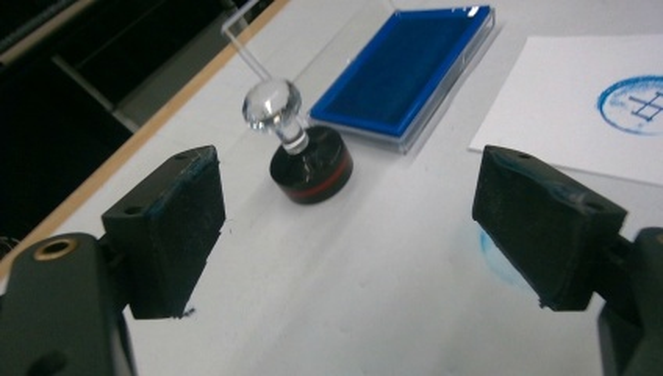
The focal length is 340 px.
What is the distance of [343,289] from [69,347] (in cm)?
14.1

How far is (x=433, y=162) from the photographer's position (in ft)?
0.665

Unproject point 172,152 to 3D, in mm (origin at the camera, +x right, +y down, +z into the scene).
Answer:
(-162, -36, 347)

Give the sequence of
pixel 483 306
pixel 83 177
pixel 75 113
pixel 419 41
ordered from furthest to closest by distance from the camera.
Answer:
1. pixel 83 177
2. pixel 75 113
3. pixel 419 41
4. pixel 483 306

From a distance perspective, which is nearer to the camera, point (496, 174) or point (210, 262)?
point (496, 174)

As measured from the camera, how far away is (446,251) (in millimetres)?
166

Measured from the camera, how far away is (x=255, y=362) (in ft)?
0.562

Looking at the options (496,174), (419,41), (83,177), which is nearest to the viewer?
(496,174)

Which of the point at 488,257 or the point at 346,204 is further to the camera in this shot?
the point at 346,204

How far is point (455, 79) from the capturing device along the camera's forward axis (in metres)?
0.235

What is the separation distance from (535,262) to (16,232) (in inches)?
76.36

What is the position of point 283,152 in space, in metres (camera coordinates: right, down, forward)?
(-0.031, -0.023, 0.223)

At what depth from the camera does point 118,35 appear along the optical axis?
143.1 cm

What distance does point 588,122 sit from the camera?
6.93 inches

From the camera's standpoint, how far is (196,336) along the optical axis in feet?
0.642

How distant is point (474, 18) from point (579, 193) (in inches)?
8.69

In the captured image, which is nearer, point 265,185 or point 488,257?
point 488,257

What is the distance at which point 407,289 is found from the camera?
16.3cm

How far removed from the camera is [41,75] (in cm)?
129.4

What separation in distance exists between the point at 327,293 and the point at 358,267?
0.071 ft

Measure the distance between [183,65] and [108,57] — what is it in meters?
0.330

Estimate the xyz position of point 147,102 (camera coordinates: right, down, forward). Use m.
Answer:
(-0.865, -0.403, 1.595)

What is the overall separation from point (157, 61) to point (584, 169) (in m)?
1.796
